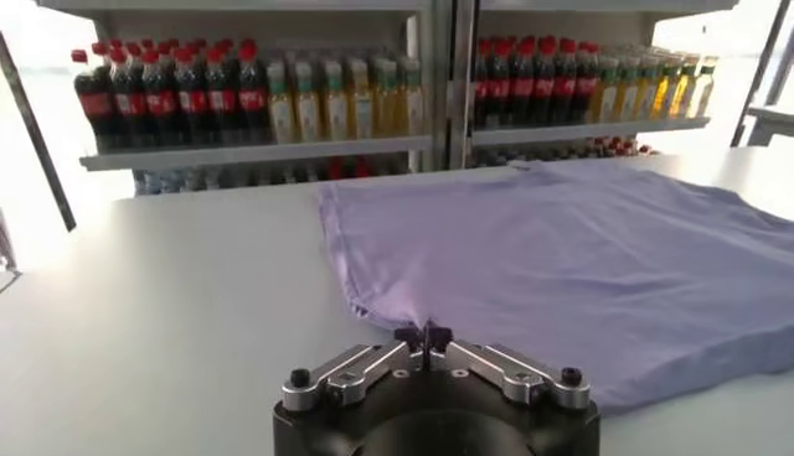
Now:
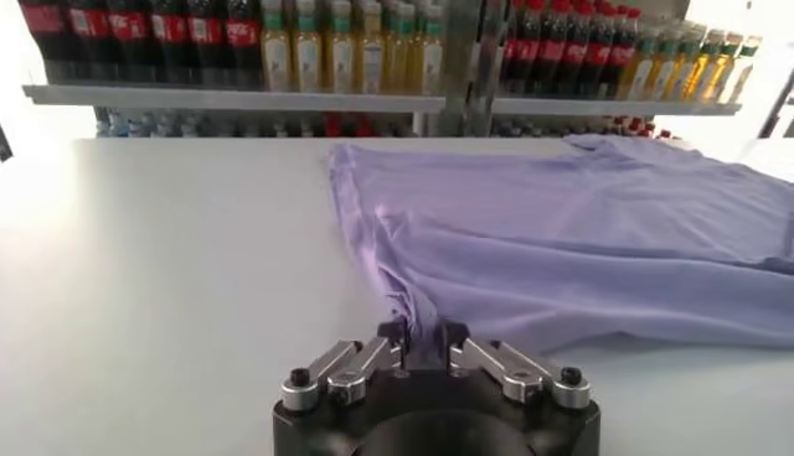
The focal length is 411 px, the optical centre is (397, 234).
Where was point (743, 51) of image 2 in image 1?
[703, 70]
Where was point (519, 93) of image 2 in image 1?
[496, 126]
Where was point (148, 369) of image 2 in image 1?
[192, 335]
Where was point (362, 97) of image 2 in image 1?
[357, 142]
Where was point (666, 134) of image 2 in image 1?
[644, 149]
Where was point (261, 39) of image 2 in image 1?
[268, 102]
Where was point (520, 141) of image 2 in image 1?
[475, 171]
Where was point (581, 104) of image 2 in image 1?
[555, 131]
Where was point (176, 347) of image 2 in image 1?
[208, 323]
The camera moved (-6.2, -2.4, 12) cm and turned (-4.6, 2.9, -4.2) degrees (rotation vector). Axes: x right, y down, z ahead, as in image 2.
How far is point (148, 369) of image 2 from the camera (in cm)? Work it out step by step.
Same point in image 1: (192, 335)
Lens distortion: small
With the camera's turn undone = (192, 335) rotated by (4.6, -2.9, 4.2) degrees = (163, 287)
Shift in y = 287 - 369 = -82 px
Pixels from centre = 287 - 234 = 53 px
Depth = (focal length * move down - pixels from centre * move ahead) / shift = (411 * (-2.4) - 53 * 12) / (-82) = (-986.4 - 636) / (-82) = -1622.4 / (-82) = 19.8 cm
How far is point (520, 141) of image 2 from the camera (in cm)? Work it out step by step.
Same point in image 1: (475, 171)
Lens distortion: small
With the camera's turn undone = (475, 171) rotated by (4.6, -2.9, 4.2) degrees = (460, 143)
Shift in x = 460 - 520 = -60 px
Pixels from centre = 460 - 397 = 63 px
Depth = (focal length * move right - pixels from centre * move ahead) / shift = (411 * (-6.2) - 63 * 12) / (-60) = (-2548.2 - 756) / (-60) = -3304.2 / (-60) = 55.1 cm
